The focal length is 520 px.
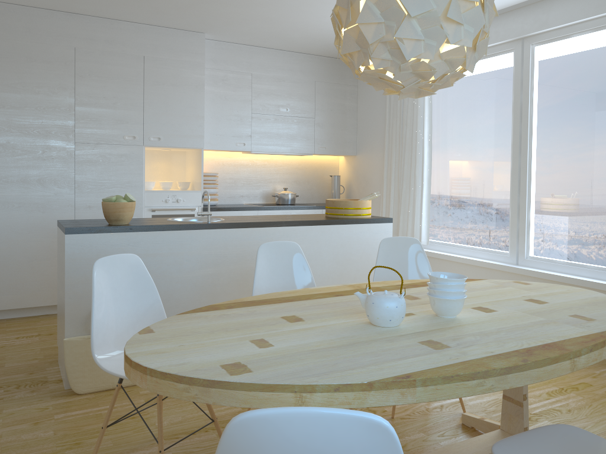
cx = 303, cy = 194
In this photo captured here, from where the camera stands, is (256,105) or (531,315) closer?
(531,315)

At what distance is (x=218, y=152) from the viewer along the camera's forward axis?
19.6 feet

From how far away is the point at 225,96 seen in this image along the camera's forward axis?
5.58 metres

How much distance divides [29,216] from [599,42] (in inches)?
189

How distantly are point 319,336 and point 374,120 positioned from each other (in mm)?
4624

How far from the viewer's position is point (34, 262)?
15.0ft

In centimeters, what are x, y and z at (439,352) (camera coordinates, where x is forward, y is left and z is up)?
(160, -42, -48)

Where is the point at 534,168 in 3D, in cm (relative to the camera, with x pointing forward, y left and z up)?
(435, -192, 21)

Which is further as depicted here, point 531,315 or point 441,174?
point 441,174

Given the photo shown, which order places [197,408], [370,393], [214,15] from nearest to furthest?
1. [370,393]
2. [197,408]
3. [214,15]

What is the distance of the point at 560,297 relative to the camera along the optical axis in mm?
2399

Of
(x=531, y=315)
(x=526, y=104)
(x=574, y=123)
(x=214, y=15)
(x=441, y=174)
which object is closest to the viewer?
(x=531, y=315)

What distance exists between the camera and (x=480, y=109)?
4841 mm

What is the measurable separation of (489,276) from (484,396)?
1764 millimetres

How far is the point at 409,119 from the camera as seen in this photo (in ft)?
17.9

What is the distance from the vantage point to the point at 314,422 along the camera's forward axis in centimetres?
80

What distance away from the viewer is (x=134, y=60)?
4.93m

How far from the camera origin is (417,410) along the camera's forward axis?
2848mm

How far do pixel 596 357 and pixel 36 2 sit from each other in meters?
4.68

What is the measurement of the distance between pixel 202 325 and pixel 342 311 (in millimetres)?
563

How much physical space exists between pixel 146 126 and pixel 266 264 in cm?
269

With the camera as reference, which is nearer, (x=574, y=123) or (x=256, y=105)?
(x=574, y=123)

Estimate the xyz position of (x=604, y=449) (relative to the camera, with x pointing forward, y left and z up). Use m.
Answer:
(1.55, -0.89, -0.76)
